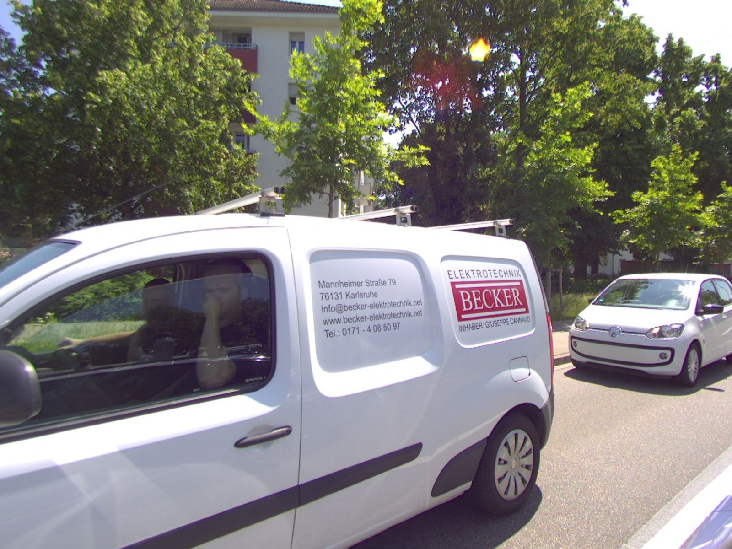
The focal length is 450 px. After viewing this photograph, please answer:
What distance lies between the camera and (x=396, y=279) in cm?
237

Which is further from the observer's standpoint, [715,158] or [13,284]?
[715,158]

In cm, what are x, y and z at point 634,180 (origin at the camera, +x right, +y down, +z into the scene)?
(1407, -474, 2335)

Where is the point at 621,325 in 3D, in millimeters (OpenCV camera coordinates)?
(3503, 671, 6124)

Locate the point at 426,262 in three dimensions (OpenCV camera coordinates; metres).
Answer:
(0.35, -0.06, 2.57)

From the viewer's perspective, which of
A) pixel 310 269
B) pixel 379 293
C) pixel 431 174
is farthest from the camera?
pixel 431 174

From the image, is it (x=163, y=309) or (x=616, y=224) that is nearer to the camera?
(x=163, y=309)

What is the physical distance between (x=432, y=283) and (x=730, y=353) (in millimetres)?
6986

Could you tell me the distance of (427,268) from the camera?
8.38ft

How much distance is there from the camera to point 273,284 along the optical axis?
77.2 inches

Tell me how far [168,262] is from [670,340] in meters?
6.20

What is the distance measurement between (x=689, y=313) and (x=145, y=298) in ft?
22.2

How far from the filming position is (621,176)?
26.6 metres

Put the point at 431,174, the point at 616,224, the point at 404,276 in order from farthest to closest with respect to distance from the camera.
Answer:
the point at 616,224, the point at 431,174, the point at 404,276

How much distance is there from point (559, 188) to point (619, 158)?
14.3 m

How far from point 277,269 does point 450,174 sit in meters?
15.1

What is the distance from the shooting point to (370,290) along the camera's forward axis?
7.42ft

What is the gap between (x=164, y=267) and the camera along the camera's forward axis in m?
1.73

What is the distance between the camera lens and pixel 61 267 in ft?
5.03

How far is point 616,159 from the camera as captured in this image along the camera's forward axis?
23434 mm

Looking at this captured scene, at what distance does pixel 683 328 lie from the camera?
5.77m

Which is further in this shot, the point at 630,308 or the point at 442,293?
the point at 630,308

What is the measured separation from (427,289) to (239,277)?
101 centimetres
